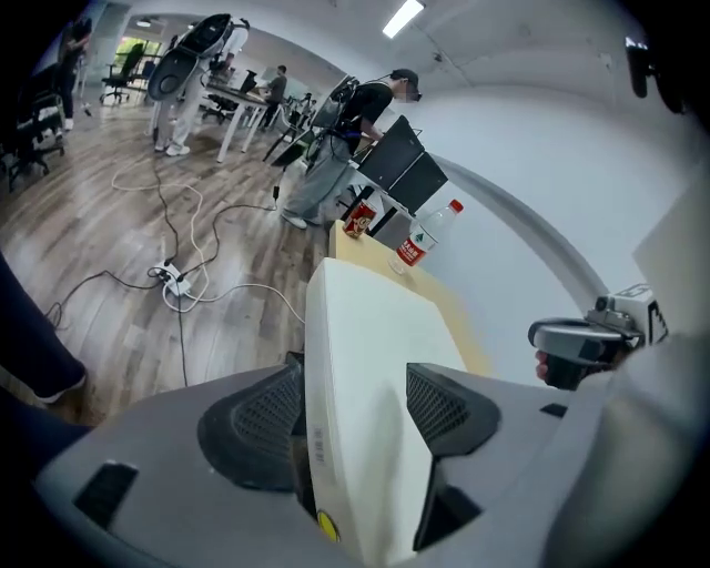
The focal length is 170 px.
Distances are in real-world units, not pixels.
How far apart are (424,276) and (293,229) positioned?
51.02 inches

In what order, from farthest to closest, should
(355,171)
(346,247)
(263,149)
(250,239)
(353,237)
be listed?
1. (263,149)
2. (355,171)
3. (250,239)
4. (353,237)
5. (346,247)

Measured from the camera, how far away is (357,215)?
37.1 centimetres

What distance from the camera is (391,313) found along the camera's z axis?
19.0 centimetres

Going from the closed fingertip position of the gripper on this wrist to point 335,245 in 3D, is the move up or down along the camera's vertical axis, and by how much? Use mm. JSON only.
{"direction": "up", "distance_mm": 131}

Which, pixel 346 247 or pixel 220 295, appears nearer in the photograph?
pixel 346 247

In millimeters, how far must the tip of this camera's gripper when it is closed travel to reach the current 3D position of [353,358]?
18

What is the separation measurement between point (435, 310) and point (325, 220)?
6.361ft

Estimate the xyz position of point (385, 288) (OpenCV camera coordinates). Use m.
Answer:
(0.037, 0.008, 0.214)

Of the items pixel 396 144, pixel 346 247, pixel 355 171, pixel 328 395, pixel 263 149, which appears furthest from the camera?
pixel 263 149

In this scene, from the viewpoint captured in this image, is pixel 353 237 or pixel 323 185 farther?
pixel 323 185

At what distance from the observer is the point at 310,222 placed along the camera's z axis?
169.8cm

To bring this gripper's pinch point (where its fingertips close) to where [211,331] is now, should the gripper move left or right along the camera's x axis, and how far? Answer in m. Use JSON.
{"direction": "left", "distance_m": 0.668}

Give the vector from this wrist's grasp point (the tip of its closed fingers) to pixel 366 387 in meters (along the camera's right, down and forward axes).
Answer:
(0.000, 0.026, 0.004)

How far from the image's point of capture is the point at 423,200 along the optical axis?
1.368 meters

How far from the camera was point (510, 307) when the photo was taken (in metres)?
0.860

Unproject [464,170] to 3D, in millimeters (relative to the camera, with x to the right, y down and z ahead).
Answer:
(1082, -1133, 1325)

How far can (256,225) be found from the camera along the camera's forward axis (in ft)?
3.831

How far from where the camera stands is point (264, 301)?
2.896ft

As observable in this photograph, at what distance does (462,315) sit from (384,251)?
402 mm

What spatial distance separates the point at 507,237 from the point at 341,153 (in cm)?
139.0

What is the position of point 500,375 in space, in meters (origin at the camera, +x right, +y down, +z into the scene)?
(0.898, 0.578, 0.770)

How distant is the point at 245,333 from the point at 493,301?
4.965 feet

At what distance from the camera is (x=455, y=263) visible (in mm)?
1288

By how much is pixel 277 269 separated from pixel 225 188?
3.241 feet

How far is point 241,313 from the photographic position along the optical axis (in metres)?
0.755

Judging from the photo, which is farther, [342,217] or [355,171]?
[342,217]
